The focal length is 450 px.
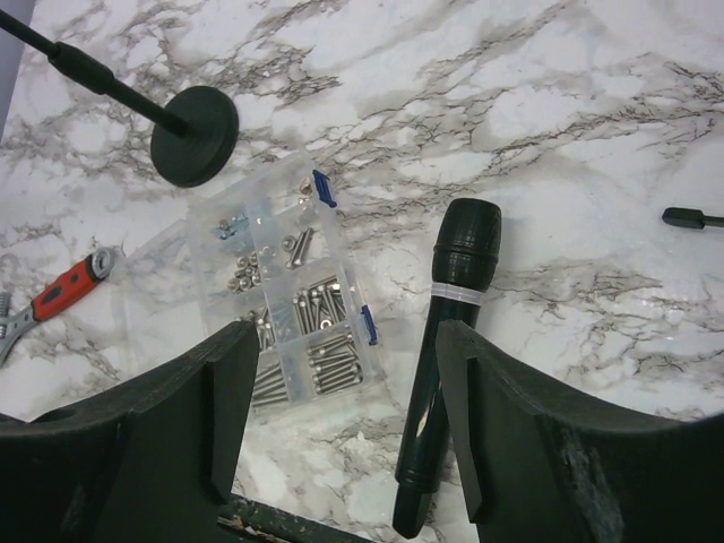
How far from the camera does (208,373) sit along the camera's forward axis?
0.10 m

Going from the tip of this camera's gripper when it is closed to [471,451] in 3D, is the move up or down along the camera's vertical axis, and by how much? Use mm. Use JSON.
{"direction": "down", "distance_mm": 25}

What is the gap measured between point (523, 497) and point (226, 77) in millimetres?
499

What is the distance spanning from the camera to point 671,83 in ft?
0.98

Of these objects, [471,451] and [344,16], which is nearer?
[471,451]

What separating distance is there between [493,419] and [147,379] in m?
0.07

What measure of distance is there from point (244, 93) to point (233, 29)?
0.279 ft

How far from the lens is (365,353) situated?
1.102 ft

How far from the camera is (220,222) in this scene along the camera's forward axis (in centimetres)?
43.0

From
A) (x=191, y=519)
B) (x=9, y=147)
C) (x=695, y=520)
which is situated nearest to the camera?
(x=695, y=520)

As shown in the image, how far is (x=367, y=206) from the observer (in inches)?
14.85

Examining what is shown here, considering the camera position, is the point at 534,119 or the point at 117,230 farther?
the point at 117,230

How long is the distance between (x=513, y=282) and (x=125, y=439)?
0.29 meters

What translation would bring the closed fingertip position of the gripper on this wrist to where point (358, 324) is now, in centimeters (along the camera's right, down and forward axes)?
(0.1, 1.7, 17.8)

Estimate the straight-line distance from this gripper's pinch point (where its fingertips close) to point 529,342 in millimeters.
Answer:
202

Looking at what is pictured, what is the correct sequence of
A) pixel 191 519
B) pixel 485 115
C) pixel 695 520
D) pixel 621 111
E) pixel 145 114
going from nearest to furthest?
pixel 695 520 < pixel 191 519 < pixel 621 111 < pixel 485 115 < pixel 145 114

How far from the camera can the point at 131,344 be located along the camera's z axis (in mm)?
459

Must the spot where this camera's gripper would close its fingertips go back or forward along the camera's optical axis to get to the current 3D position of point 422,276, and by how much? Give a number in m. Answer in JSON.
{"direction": "forward", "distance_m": 0.198}

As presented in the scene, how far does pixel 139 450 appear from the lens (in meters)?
0.07

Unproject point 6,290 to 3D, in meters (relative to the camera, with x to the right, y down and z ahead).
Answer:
(-0.461, 0.021, 0.564)

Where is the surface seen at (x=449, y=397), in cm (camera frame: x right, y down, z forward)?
(2.6, 3.8, 13.6)

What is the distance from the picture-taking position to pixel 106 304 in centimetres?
48.4

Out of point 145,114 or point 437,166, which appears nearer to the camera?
point 437,166

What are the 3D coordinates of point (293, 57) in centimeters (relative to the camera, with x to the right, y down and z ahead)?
(-7.1, -21.5, 43.9)

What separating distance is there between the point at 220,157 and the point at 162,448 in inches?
16.09

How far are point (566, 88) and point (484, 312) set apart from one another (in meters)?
0.18

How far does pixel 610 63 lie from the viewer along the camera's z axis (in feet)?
1.04
